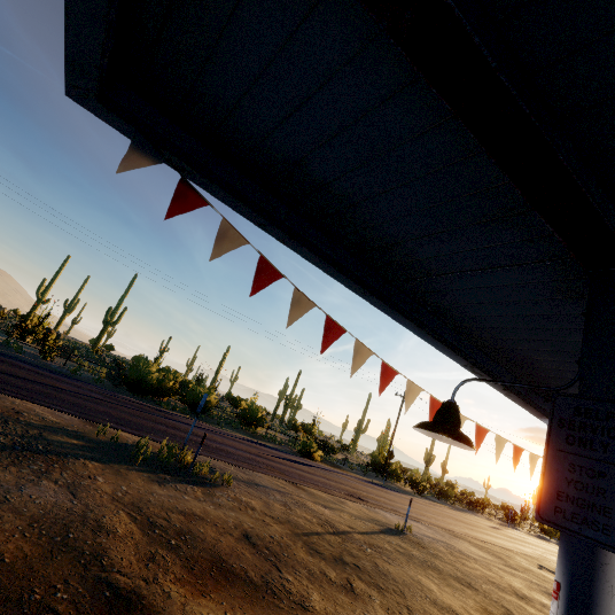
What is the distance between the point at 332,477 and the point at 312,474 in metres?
2.18

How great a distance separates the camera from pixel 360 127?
252cm

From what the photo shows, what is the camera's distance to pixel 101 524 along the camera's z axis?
16.4 feet

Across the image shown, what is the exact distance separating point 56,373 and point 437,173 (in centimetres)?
1844

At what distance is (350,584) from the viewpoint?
22.6 feet

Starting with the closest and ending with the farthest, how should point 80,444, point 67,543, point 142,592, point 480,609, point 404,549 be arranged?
point 142,592, point 67,543, point 80,444, point 480,609, point 404,549

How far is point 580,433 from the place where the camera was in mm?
2361

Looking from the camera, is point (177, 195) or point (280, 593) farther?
point (280, 593)

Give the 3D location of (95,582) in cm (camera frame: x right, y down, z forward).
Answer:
(-221, 284, 390)

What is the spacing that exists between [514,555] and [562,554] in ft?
72.6

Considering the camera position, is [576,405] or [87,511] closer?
[576,405]

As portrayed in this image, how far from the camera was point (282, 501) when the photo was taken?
10261 millimetres

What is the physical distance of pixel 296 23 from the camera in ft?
6.51

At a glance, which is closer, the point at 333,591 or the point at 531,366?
the point at 531,366

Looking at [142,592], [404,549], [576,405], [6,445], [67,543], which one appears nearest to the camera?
[576,405]

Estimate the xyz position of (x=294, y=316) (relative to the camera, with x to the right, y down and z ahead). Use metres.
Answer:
(-0.14, 0.08, 3.78)

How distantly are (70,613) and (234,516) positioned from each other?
4526 mm

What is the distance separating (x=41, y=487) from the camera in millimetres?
5312

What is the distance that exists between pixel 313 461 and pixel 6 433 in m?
19.9

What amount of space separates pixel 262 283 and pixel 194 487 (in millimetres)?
6602

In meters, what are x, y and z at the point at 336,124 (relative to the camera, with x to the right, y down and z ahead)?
(0.21, -1.32, 2.56)

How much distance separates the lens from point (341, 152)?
2.80 metres

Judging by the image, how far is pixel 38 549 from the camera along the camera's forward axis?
405 cm
